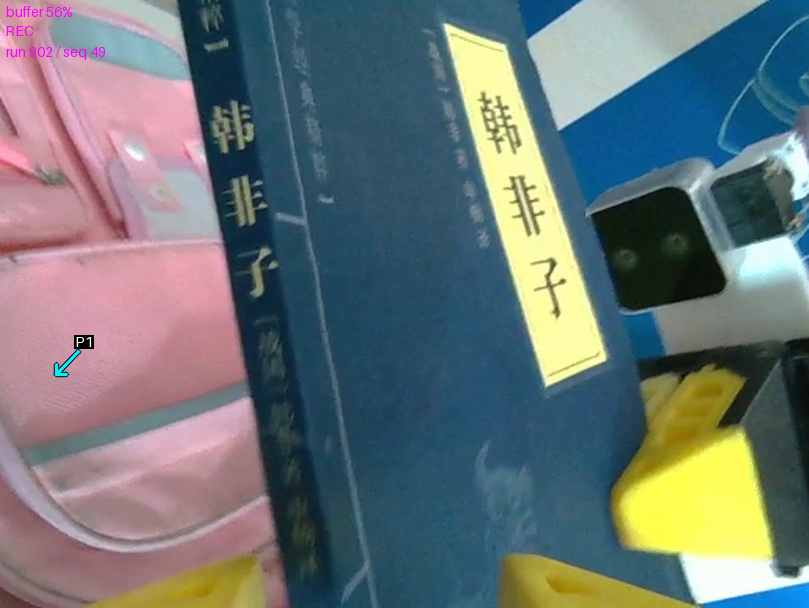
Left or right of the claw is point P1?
left
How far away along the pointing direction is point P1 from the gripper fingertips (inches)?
6.4
